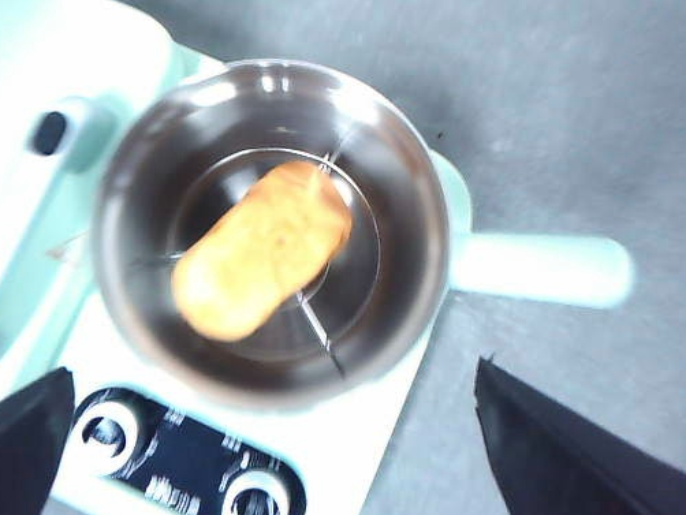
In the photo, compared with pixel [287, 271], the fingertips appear lower.
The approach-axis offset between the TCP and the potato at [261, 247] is 13.8 cm.
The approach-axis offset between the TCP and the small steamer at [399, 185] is 14.9 cm.
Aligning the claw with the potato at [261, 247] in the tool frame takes 0.6 cm to the left and 2.7 cm down.
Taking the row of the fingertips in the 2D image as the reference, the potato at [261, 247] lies above it.
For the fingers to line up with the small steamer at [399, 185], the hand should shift 5.3 cm to the right.
